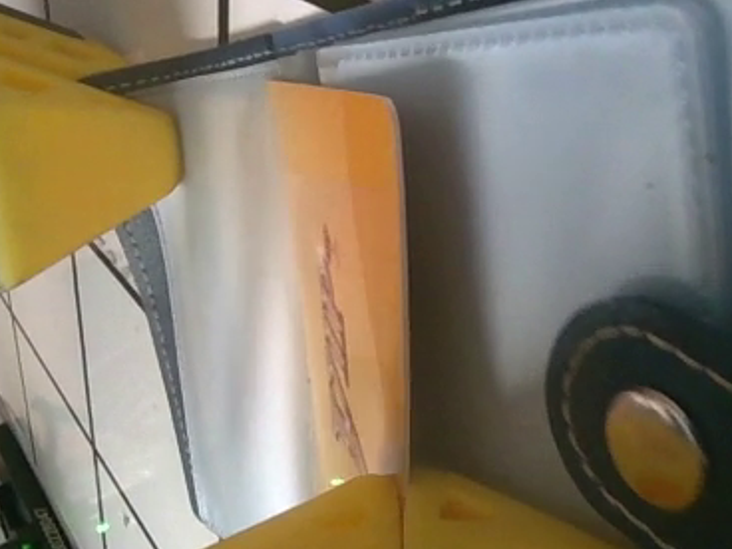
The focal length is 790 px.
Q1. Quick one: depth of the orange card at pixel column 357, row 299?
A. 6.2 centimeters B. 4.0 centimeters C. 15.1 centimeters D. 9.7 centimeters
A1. D

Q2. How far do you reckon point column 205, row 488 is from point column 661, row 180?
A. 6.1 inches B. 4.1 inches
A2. A

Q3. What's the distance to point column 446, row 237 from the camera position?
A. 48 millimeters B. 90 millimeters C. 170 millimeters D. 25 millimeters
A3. B

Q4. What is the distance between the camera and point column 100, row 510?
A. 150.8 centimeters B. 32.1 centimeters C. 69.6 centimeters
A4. B

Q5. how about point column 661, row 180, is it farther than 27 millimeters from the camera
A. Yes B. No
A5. A

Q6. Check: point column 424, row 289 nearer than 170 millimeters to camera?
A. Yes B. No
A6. A

